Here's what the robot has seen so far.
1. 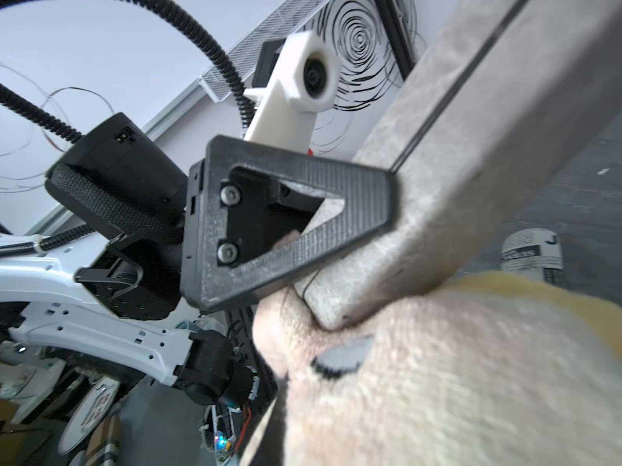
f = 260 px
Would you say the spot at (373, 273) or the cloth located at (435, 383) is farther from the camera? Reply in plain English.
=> I'd go with the spot at (373, 273).
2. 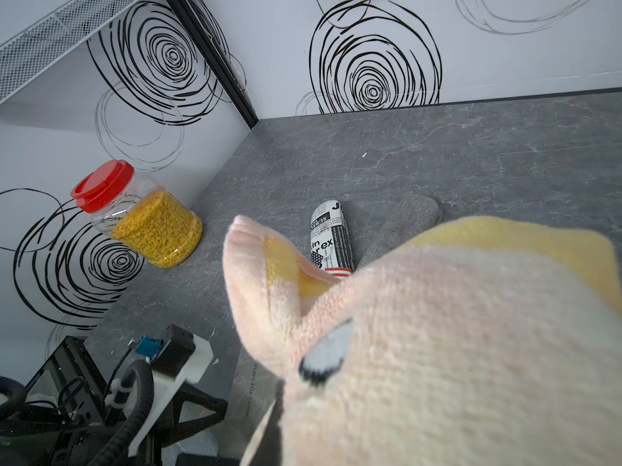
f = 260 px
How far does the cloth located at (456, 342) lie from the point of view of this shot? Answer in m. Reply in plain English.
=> 0.049 metres or so.
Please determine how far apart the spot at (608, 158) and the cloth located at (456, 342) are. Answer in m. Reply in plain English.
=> It's about 0.456 metres.
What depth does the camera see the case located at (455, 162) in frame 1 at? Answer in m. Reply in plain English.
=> Around 0.063 metres.
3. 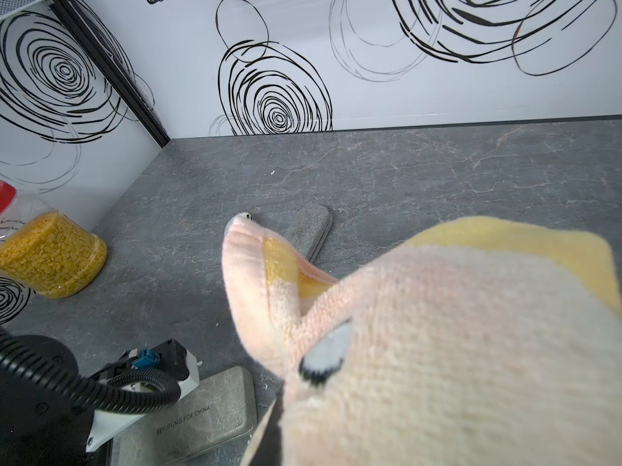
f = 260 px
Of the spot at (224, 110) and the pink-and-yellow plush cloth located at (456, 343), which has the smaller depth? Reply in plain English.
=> The pink-and-yellow plush cloth located at (456, 343) is closer.
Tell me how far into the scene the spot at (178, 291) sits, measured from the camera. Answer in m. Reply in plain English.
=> The depth is 0.474 metres.
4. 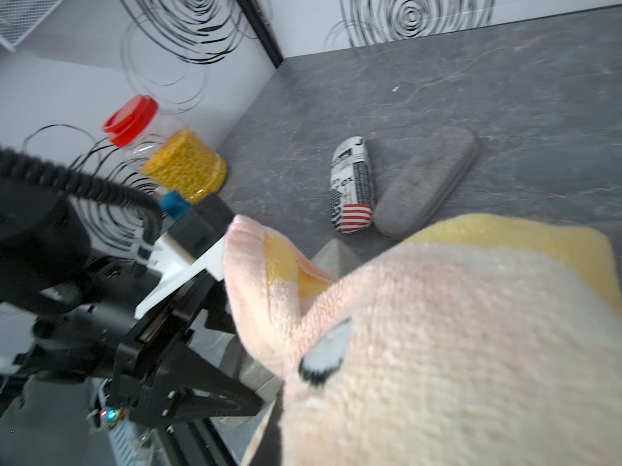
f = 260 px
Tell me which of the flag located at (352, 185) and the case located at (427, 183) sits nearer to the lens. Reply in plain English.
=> That would be the case.
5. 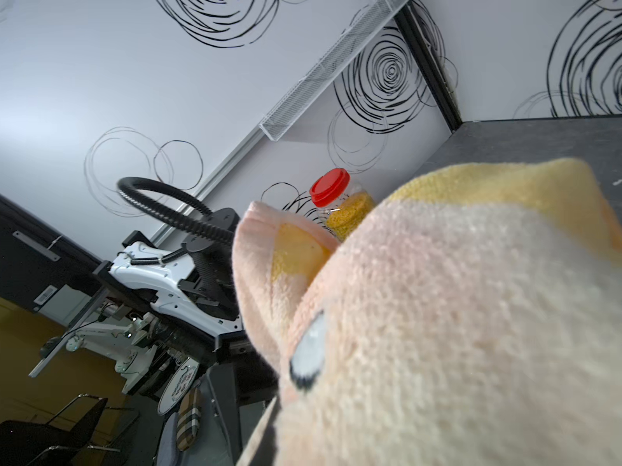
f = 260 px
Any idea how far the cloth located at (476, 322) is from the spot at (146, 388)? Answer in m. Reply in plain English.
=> Around 1.588 metres, point to point.
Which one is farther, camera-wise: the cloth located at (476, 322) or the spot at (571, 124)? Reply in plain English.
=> The spot at (571, 124) is farther.
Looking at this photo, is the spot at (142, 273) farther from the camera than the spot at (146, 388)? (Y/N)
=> N
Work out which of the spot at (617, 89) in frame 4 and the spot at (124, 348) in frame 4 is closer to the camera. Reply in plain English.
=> The spot at (124, 348) in frame 4 sits closer.
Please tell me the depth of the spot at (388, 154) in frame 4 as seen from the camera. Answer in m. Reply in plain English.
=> Around 0.408 metres.
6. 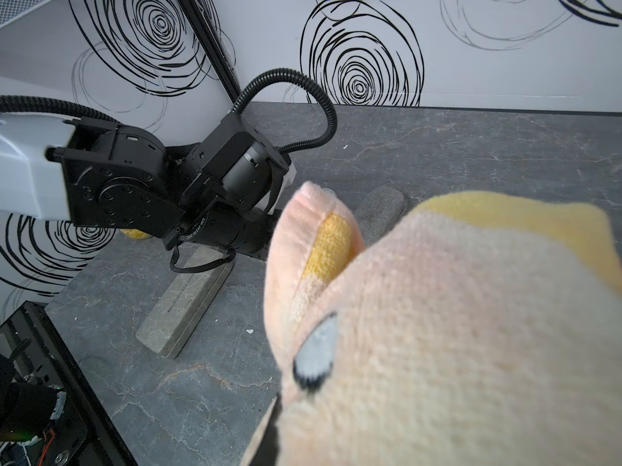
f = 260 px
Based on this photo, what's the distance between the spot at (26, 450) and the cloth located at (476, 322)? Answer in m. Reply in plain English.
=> roughly 0.597 metres
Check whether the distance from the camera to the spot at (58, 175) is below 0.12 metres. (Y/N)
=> N
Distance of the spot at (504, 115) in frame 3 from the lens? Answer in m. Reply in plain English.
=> Depth: 0.509 metres.
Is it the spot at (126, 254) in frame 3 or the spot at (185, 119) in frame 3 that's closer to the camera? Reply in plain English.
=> The spot at (126, 254) in frame 3 is closer.
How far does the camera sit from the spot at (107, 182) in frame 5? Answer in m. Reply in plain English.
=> Looks like 0.661 metres.
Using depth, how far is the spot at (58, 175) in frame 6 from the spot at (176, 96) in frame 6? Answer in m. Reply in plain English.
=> About 0.672 metres apart.
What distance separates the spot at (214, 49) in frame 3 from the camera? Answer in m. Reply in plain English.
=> The depth is 0.621 metres.
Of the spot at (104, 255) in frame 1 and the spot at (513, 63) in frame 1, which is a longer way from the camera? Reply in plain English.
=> The spot at (104, 255) in frame 1 is further.
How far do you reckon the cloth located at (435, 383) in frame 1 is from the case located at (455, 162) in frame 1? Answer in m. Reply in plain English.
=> Just about 0.047 metres.
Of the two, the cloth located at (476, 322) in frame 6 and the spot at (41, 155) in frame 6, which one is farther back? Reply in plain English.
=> The spot at (41, 155) in frame 6, by depth.
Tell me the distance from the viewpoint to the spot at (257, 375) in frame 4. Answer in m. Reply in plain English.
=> About 0.197 metres from the camera.
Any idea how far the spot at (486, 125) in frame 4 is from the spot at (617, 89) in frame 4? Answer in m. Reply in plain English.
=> Close to 0.127 metres.
